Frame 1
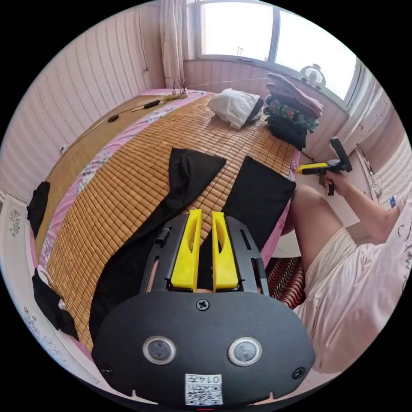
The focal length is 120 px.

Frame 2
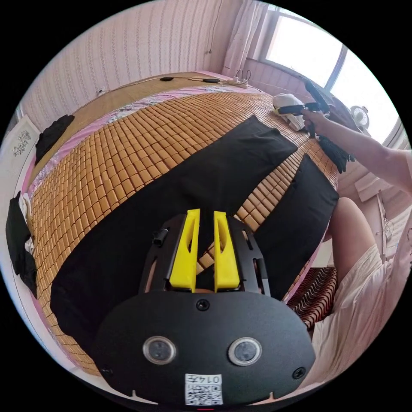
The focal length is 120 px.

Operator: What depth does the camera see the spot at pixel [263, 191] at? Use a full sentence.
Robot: The z-distance from the camera to the spot at pixel [263, 191] is 29.3 centimetres.
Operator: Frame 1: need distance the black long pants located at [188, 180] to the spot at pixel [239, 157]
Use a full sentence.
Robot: The Euclidean distance from the black long pants located at [188, 180] to the spot at pixel [239, 157] measures 25.2 centimetres.
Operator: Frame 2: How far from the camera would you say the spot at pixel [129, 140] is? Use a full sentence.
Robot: Along the camera's viewing axis, the spot at pixel [129, 140] is 31.2 centimetres out.
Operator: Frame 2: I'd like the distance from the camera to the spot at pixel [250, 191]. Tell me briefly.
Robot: The spot at pixel [250, 191] sits 28.5 centimetres from the camera.
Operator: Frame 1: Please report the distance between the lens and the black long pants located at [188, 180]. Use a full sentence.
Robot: The camera is separated from the black long pants located at [188, 180] by 44.0 centimetres.
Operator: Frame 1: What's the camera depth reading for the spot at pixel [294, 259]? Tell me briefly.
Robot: The depth of the spot at pixel [294, 259] is 39.5 centimetres.
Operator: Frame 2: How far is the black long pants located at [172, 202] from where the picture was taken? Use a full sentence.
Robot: The z-distance from the camera to the black long pants located at [172, 202] is 24.5 centimetres.
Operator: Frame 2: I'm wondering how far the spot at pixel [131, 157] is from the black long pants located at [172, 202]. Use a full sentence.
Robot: The 3D distance between the black long pants located at [172, 202] and the spot at pixel [131, 157] comes to 19.9 centimetres.
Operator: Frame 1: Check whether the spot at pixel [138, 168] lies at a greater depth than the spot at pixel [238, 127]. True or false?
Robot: false
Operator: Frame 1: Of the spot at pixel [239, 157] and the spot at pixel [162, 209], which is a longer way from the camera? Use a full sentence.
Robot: Comparing the spot at pixel [162, 209] and the spot at pixel [239, 157], the more distant object is the spot at pixel [239, 157].
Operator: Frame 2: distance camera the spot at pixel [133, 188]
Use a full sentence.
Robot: The distance from the camera to the spot at pixel [133, 188] is 25.2 centimetres.
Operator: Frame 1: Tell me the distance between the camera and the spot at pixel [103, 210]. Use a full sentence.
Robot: From where the picture was taken, the spot at pixel [103, 210] is about 39.6 centimetres away.
